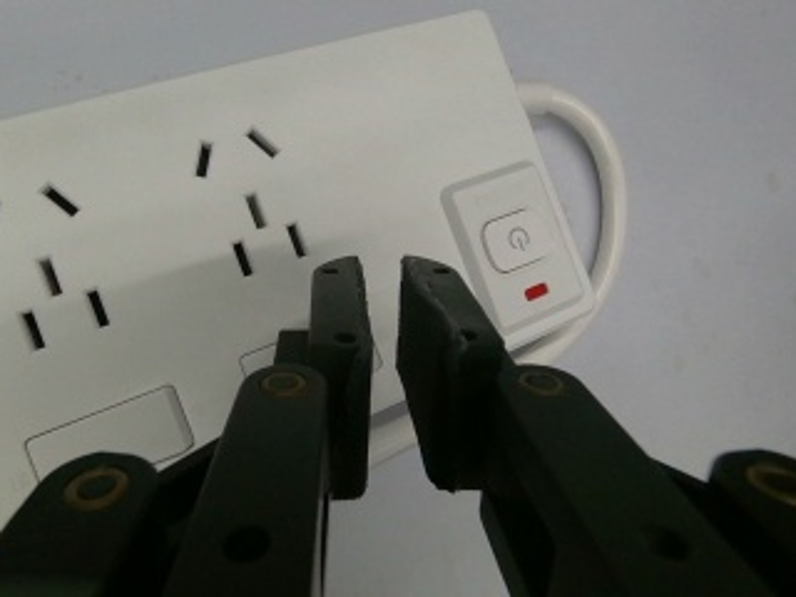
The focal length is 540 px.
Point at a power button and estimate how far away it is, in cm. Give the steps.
Position in the image: (516, 237)
Opposite edges: (507, 214), (526, 265)
Size in pixels = √((526 − 507)² + (265 − 214)²) = 54 px
True size ≈ 1.3 cm
Distance = focal length × true size / size in pixels = 540 × 1.3 / 54 = 13.0 cm
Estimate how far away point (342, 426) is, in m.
0.075
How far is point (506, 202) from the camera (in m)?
0.133
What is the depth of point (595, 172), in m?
0.170
